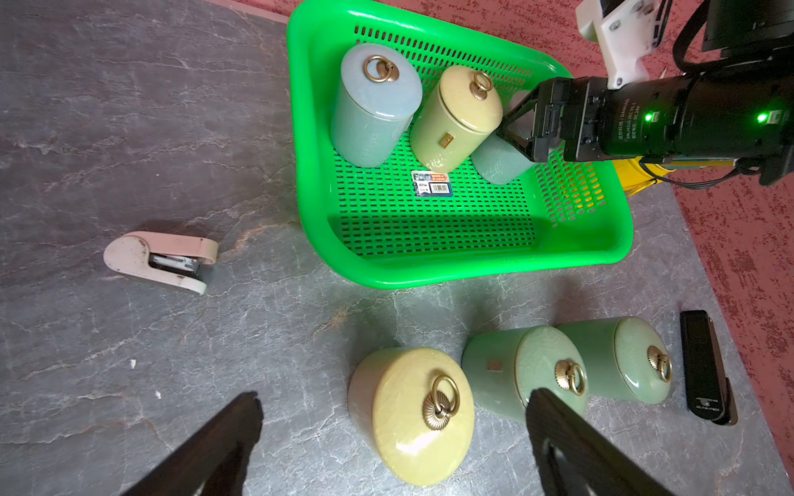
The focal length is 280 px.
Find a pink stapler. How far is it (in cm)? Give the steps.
Pixel: (158, 257)
Endpoints: (153, 280), (166, 234)
Apparent span = √((166 − 153)² + (280 − 234)²) = 48 px
Real span ≈ 3.5 cm
Depth = focal length × real span / apparent span = 280 × 3.5 / 48 = 20.4 cm
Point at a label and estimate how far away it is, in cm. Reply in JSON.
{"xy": [431, 183], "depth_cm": 35.7}
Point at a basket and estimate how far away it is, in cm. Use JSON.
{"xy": [395, 240], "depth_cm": 31.5}
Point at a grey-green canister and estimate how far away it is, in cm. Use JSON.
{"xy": [621, 346], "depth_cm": 28.1}
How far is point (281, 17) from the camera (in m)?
0.376
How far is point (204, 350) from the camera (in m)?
0.227
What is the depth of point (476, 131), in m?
0.293
